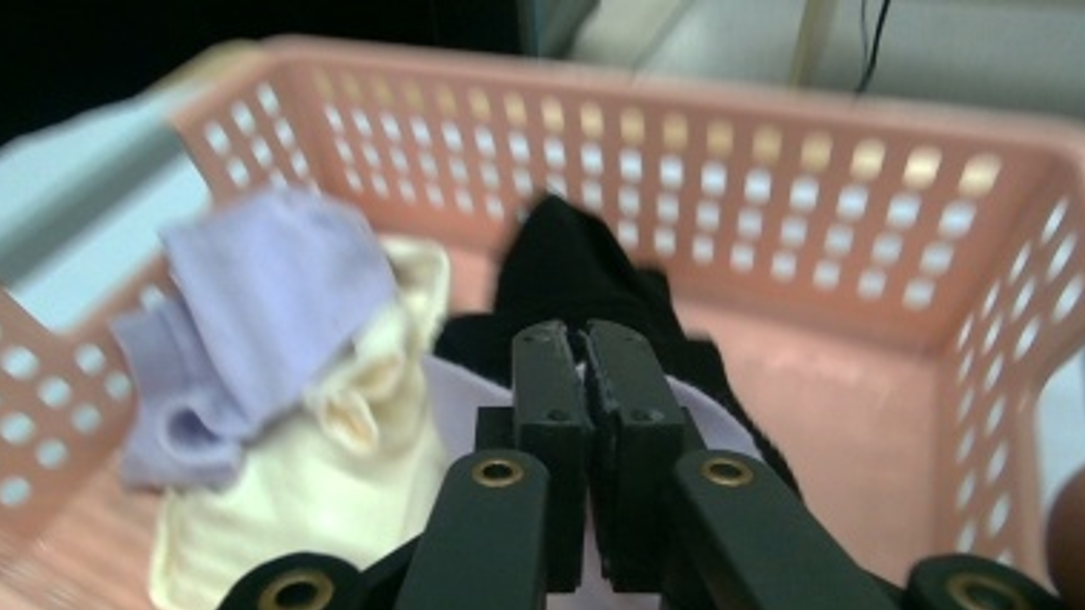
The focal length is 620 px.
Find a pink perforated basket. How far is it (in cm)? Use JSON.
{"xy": [886, 239], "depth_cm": 20.4}
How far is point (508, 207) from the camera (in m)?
0.263
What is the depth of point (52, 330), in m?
0.206
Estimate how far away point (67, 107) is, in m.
0.999
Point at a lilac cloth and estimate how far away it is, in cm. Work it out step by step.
Pixel: (279, 267)
Edge pixels: (127, 440), (336, 201)
Apparent size = sqrt((336 - 127)**2 + (440 - 201)**2) = 317 px
Real size ~ 11.5 cm
Distance = focal length * real size / apparent size = 620 * 11.5 / 317 = 22.5 cm
